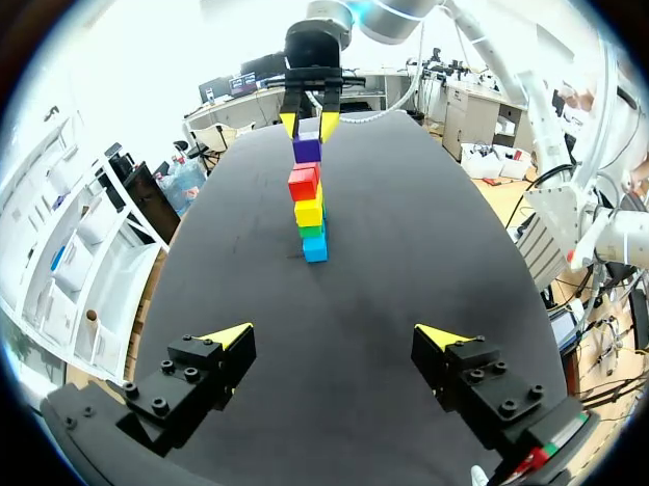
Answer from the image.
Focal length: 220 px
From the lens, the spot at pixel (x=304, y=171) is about 27 centimeters away.
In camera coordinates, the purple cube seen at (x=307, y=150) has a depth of 24 centimeters.
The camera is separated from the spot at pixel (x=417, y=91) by 205 centimeters.
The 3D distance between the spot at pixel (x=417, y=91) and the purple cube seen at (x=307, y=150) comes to 278 centimeters.
